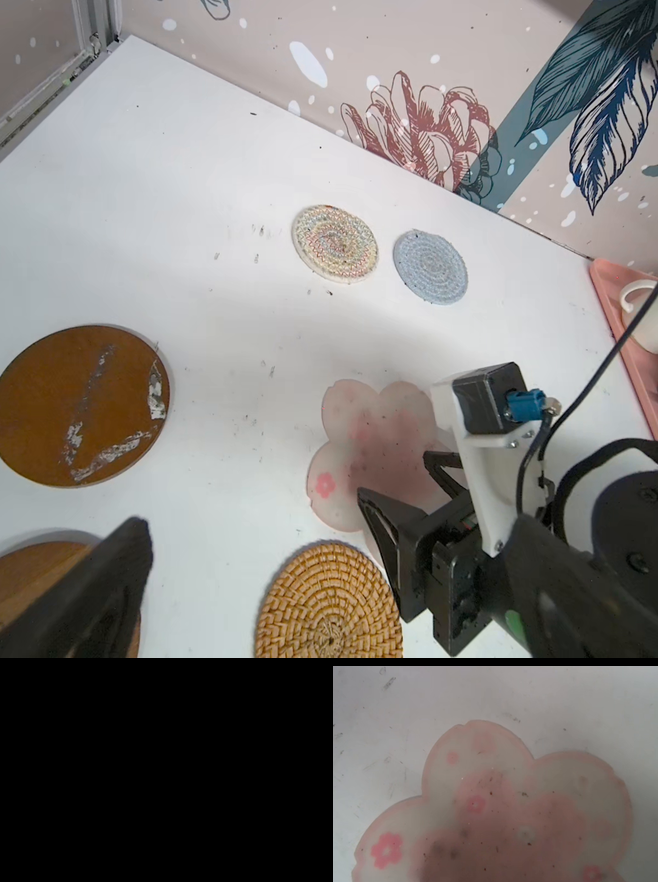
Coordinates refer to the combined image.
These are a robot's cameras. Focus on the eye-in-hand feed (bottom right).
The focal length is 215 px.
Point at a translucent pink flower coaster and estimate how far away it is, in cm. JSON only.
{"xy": [493, 817], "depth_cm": 12.5}
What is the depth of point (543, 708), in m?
0.140
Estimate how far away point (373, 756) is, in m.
0.135
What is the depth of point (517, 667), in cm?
14.8
